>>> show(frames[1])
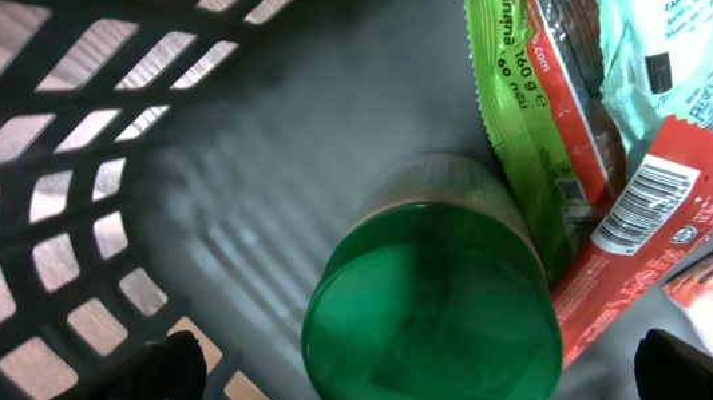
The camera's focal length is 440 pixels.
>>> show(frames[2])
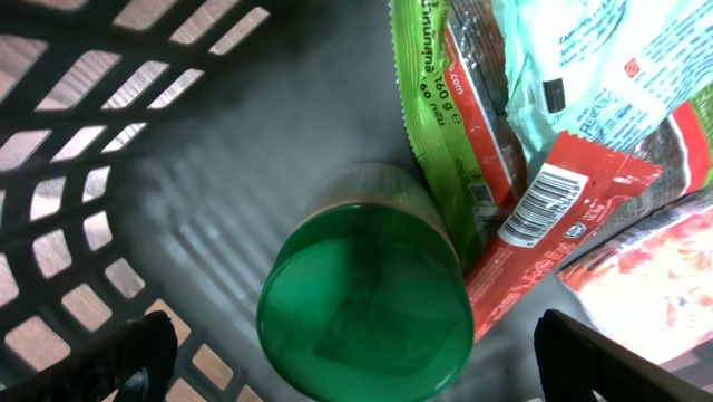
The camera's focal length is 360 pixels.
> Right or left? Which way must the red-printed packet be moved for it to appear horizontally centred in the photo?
Left
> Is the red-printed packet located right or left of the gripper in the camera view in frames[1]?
Right
